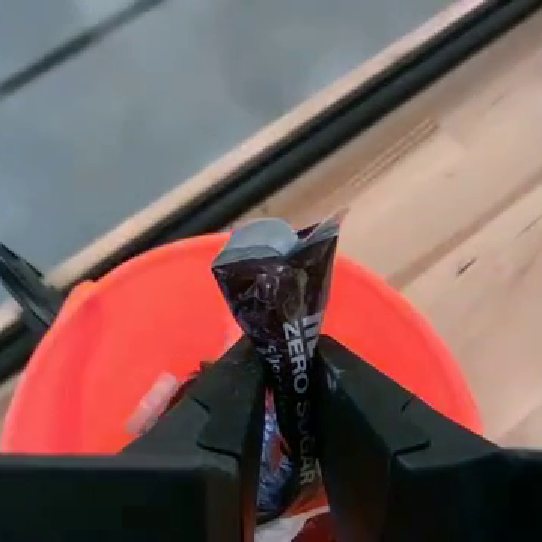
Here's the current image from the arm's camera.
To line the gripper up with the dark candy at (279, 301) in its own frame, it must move 2cm up.
